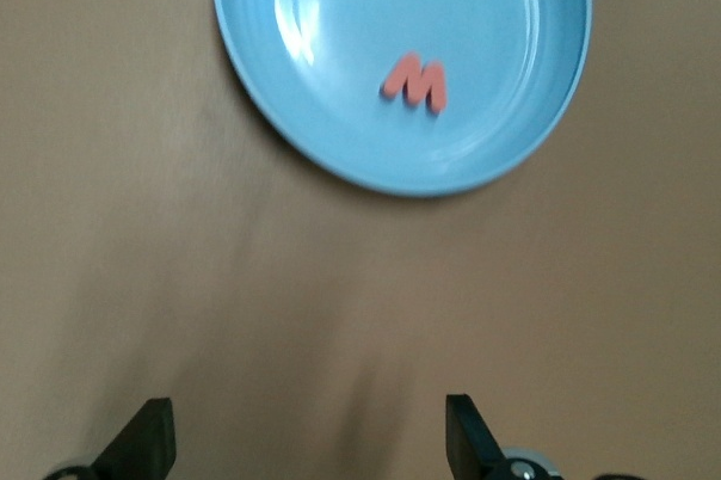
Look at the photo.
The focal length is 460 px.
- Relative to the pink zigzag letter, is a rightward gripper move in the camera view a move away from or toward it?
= toward
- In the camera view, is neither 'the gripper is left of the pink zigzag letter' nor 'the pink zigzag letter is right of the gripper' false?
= yes
